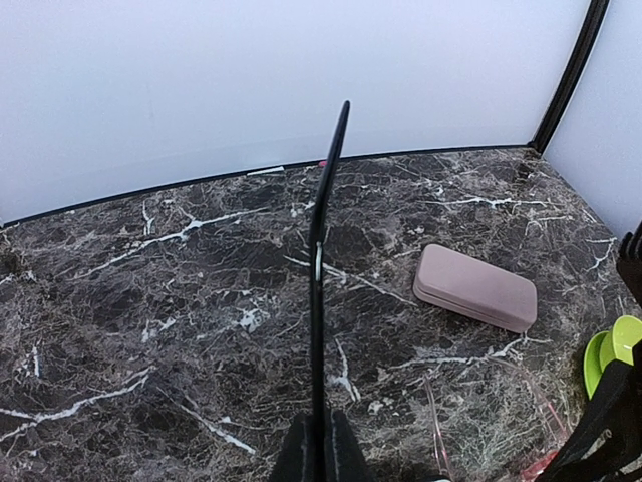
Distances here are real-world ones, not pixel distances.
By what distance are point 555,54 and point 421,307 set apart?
638 mm

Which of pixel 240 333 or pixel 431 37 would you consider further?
pixel 431 37

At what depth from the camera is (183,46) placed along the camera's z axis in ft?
1.205

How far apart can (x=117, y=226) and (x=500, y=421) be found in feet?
1.763

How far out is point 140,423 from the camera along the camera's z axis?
274 millimetres

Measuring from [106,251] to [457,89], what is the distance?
0.631 metres

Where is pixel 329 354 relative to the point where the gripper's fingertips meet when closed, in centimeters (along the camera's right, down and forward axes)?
(1.5, 6.2, 25.0)

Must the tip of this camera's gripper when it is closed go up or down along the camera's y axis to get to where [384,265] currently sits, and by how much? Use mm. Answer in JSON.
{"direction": "up", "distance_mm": 25}

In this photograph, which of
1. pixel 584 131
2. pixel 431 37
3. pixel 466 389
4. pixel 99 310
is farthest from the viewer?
pixel 584 131

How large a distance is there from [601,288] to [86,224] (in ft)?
2.652

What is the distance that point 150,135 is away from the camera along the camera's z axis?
44.4cm

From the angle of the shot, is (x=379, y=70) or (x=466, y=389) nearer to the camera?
(x=466, y=389)

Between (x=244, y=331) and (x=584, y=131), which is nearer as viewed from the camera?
(x=244, y=331)

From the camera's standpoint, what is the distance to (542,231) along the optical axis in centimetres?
49.4

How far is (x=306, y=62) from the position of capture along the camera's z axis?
0.441 metres

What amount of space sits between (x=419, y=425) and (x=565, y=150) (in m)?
0.754

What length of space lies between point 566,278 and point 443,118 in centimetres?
36.2

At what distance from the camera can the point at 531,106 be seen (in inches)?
25.10

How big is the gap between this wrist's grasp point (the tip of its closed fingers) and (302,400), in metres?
0.238

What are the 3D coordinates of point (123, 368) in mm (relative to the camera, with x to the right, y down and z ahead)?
(-198, 132, 308)

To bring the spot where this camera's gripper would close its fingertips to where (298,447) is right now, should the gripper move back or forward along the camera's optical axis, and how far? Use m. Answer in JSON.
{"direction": "back", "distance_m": 0.021}

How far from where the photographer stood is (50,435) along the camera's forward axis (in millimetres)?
243

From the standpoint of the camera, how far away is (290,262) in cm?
41.7

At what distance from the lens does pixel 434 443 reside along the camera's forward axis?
28.4 centimetres

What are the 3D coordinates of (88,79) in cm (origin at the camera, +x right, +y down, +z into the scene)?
(-29.0, -21.0, 34.7)

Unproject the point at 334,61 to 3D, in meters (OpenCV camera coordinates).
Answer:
(0.032, -0.260, 0.451)

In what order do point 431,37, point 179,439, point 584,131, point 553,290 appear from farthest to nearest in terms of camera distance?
1. point 584,131
2. point 431,37
3. point 553,290
4. point 179,439
